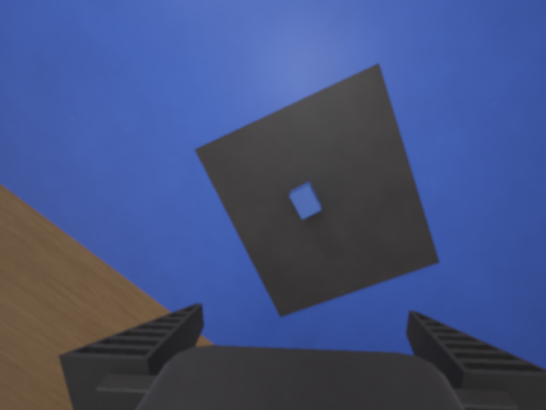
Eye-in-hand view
Q1. Q: lateral offset of the spot at pixel (176, 64) from the end effector's fingertips. (in centimeters) Reply in plain English.
A1. Measured left/right from the fingertips, the spot at pixel (176, 64) sits 16.4 cm left.

Q2. Of the block at (305, 201) and the spot at pixel (280, 289), which do my fingertips lie closer to? Reply in plain English.
A2. Checking the block at (305, 201) against the spot at pixel (280, 289), the one nearer my gripper is the block at (305, 201).

Q3. Should the TCP slide left or right to align with the spot at pixel (327, 314)? Reply in plain English.
A3. Relative to my fingers, the spot at pixel (327, 314) is on my right.

Q4. So how far away from us is the spot at pixel (176, 64) in this picture in centimeters? Reply in plain English.
A4. Looking through the camera, the spot at pixel (176, 64) is about 34.8 cm away.

Q5. Tell me the distance from the viewpoint to the spot at pixel (327, 314). (in centimeters) Reply in plain English.
A5. The spot at pixel (327, 314) is at a depth of 44.8 cm.

